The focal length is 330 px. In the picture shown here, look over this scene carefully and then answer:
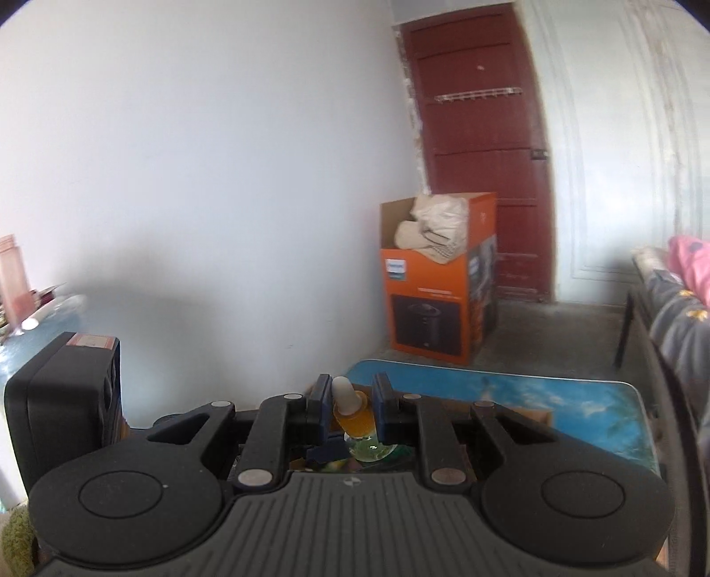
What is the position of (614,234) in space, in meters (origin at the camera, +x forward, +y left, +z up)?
(1.402, -1.465, 0.385)

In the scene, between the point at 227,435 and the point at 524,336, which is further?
the point at 524,336

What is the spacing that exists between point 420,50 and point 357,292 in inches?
62.62

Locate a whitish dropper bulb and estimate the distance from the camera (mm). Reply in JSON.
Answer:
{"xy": [344, 393], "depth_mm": 126}

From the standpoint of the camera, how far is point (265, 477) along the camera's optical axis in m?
0.06

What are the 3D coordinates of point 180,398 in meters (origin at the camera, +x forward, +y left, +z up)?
(0.829, 0.490, -0.272)

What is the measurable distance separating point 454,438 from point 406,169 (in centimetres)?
192.4

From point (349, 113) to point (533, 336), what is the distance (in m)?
1.39

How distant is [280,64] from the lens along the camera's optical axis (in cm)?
98.1

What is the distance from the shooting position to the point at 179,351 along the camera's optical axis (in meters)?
0.82

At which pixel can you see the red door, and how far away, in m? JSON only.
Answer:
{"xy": [479, 155], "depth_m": 1.708}

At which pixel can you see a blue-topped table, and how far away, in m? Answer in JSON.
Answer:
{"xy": [532, 390], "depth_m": 0.488}

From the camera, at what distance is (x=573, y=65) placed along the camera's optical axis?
3.791 feet

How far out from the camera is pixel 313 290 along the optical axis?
4.142ft

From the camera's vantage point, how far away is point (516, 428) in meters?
0.07

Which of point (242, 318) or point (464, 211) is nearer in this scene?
point (242, 318)

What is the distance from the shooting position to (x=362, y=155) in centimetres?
144.7

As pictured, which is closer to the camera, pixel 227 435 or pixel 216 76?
pixel 227 435

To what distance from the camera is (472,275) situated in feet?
4.19

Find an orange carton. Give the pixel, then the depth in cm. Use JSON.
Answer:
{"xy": [437, 302], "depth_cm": 135.9}

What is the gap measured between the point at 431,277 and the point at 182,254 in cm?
94.2
